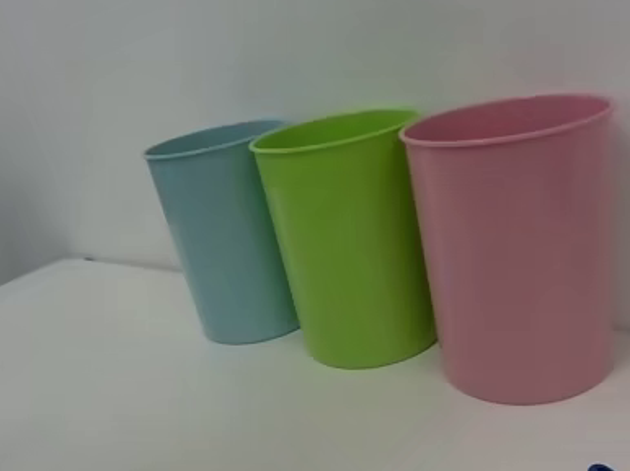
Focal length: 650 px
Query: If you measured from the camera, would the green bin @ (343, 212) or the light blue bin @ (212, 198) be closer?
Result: green bin
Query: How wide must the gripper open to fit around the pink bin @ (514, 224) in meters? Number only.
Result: 0.135
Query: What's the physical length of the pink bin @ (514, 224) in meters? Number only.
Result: 0.249
